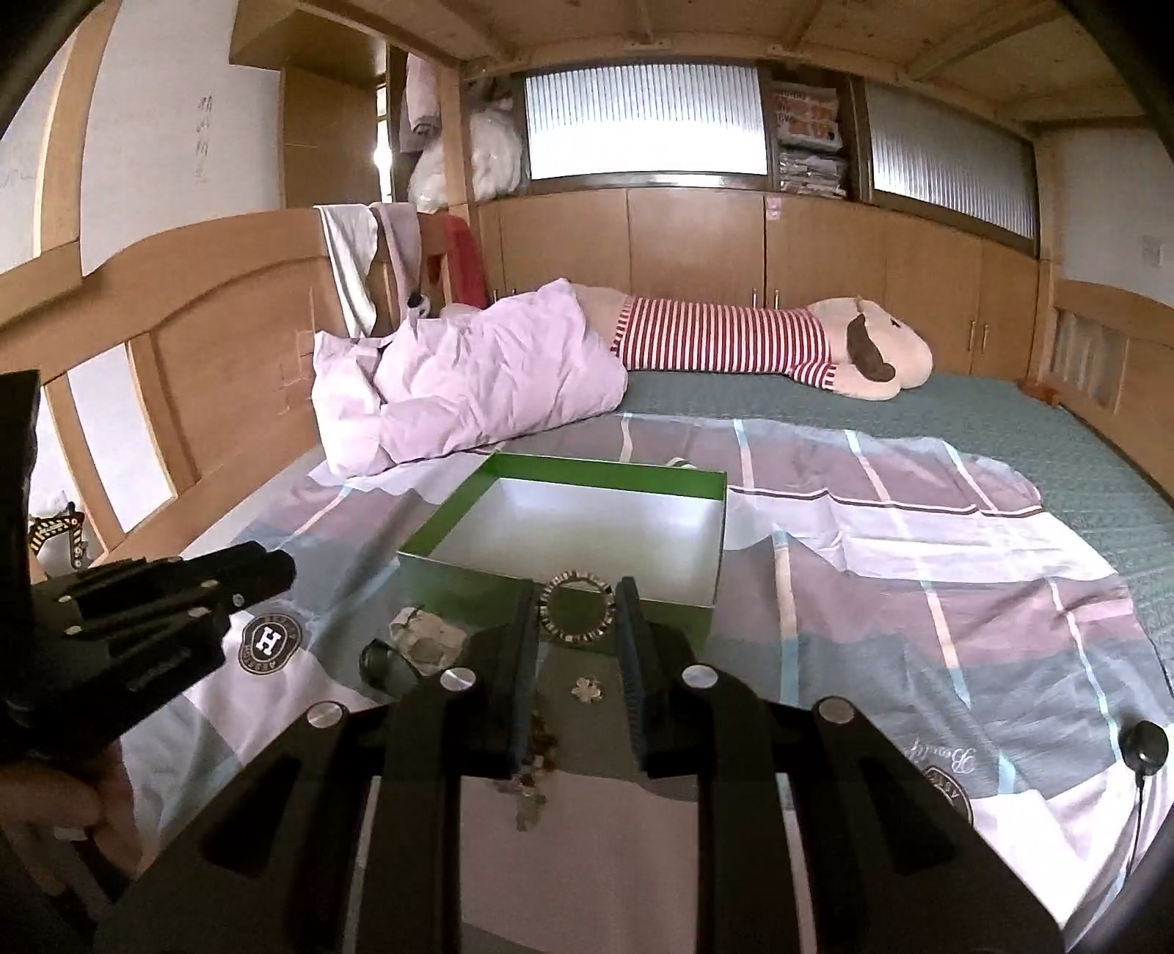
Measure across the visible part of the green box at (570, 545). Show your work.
Actual span ≈ 29.7 cm
Edges: (419, 528), (719, 562)
Span in pixels = sqrt((719 - 419)^2 + (562 - 528)^2) = 302 px
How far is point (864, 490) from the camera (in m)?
0.53
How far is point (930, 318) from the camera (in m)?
0.99
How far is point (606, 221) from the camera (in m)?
1.12
